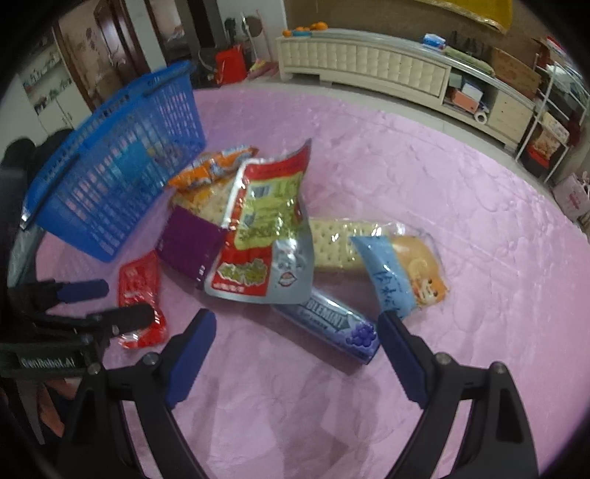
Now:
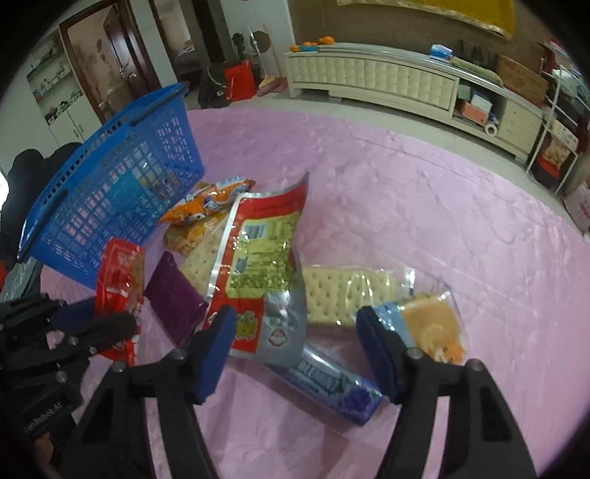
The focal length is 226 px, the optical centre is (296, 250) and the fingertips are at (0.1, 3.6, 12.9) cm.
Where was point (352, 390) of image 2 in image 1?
[358, 326]
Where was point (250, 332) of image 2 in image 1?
[259, 278]
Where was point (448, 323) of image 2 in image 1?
[431, 262]
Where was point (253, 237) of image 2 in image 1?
[260, 196]
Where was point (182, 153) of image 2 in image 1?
[187, 126]
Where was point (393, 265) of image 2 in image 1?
[387, 221]
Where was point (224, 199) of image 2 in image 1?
[229, 165]
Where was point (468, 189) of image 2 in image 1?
[454, 163]
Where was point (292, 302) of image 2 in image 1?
[299, 247]
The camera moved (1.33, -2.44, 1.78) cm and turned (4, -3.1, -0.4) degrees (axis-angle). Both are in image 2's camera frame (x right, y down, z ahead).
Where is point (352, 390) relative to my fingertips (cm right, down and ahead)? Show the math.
Same point in image 1: (358, 326)
Lens distortion: too large to triangulate
Depth: about 11.4 cm
Right of the camera: about 3.4 cm
Down from the camera: about 8.4 cm
Offset = (right, down, depth) - fingertips = (3.4, 8.4, 11.4) - (0.1, 3.6, 12.9) = (3.3, 4.8, -1.5) cm
Between the fingers? no
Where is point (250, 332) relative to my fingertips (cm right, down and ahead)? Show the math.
Same point in image 1: (259, 278)
Lens distortion: too large to triangulate
Depth: about 14.2 cm
Right of the camera: about -3.1 cm
Down from the camera: about 5.5 cm
Offset = (right, down, depth) - fingertips = (-3.1, 5.5, 14.2) - (0.1, 3.6, 12.9) = (-3.2, 1.9, 1.3) cm
Between the fingers? no
